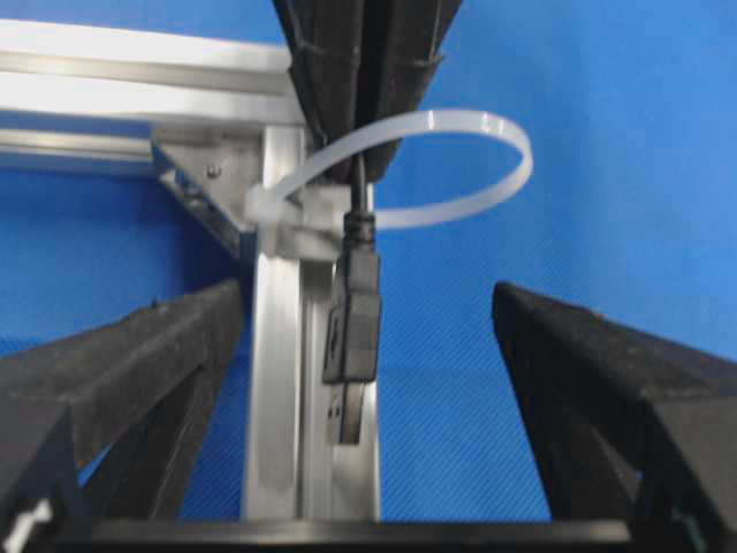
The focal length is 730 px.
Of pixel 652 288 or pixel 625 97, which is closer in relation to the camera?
pixel 652 288

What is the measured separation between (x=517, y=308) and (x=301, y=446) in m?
0.06

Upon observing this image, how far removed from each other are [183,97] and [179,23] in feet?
0.19

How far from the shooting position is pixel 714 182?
24.7cm

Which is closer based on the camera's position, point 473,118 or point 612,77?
point 473,118

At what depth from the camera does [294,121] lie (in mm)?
197

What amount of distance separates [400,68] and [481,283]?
83 mm

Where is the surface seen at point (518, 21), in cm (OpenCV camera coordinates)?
(6.0, -9.1, 26.7)

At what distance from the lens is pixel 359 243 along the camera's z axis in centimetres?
15.6

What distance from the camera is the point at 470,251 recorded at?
0.720ft

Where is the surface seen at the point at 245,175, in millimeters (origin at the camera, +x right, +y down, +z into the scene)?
(-29, -25, 193)

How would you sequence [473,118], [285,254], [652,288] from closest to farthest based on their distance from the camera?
[473,118]
[285,254]
[652,288]

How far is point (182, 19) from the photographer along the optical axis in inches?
9.46

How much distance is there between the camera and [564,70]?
0.26 meters

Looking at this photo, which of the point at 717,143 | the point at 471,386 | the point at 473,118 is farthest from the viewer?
the point at 717,143

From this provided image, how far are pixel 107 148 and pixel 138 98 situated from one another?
20 millimetres

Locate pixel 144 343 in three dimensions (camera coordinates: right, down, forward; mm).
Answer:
(-30, 10, 106)

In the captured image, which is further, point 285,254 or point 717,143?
point 717,143

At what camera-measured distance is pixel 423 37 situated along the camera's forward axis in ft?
0.49

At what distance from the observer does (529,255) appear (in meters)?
0.22

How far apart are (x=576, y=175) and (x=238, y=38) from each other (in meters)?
0.12

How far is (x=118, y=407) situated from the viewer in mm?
95

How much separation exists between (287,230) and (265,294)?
0.02 m
